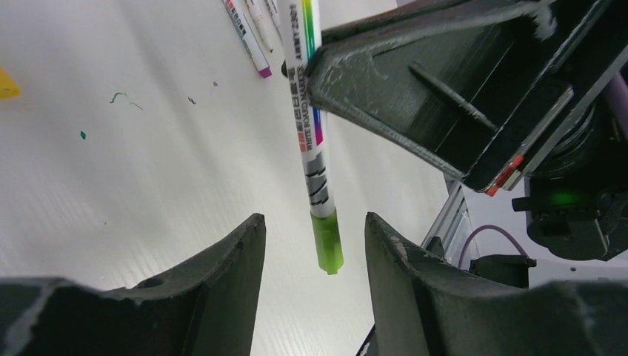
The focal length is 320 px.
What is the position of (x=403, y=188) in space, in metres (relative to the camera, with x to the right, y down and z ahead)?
(0.124, 0.014, 0.473)

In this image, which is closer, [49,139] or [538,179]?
[49,139]

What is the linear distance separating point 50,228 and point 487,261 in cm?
43.1

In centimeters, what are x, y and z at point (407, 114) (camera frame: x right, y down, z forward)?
(3.1, -2.3, 11.2)

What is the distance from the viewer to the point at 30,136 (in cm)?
15.7

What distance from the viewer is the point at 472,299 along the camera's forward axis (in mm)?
44

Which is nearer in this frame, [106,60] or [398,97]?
[398,97]

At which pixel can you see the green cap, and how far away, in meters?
(326, 241), 0.137 meters

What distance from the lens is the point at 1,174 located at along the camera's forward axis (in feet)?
0.48

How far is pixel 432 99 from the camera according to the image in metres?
0.11

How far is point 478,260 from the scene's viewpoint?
414 mm

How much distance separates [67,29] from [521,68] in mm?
225

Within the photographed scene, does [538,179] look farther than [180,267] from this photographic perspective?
Yes

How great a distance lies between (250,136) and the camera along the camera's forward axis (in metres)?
0.26

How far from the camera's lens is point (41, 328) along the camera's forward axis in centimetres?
3.2

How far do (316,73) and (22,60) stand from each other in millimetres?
167

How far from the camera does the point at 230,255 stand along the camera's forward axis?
94 millimetres

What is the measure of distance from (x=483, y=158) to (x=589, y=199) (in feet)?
0.42
